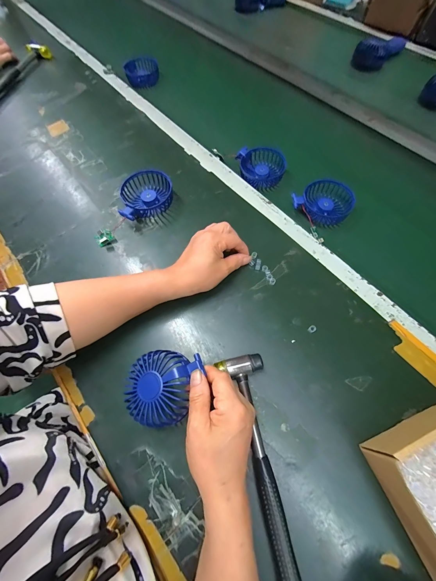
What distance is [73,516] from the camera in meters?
0.221

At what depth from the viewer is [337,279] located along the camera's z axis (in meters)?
0.380

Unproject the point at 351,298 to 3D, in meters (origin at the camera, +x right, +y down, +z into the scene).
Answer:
(0.196, 0.011, 0.366)

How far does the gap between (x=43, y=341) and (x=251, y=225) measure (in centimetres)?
33.7

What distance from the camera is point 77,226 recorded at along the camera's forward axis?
1.462 feet

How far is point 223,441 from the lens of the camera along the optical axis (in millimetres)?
236

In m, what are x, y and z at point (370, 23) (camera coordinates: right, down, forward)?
(0.506, -0.888, 0.831)

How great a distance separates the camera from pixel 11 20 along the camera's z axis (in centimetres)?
88.1

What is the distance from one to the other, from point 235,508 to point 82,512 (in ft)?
0.453

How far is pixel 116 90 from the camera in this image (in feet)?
2.034

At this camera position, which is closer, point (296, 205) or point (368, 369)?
point (368, 369)

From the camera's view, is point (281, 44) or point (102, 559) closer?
point (102, 559)

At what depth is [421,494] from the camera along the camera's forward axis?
0.840 ft

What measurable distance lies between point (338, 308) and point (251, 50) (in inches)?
33.90

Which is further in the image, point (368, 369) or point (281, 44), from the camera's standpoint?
point (281, 44)

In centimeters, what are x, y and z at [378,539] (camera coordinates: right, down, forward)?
(16.7, 26.0, 26.1)

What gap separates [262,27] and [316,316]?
3.887 ft

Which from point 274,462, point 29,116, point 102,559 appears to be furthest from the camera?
point 29,116

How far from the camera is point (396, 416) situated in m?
0.303

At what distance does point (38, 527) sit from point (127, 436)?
0.362ft

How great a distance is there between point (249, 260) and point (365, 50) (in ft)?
2.449

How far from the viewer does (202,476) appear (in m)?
0.233

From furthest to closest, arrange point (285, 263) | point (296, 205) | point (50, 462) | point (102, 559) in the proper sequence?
1. point (296, 205)
2. point (285, 263)
3. point (50, 462)
4. point (102, 559)
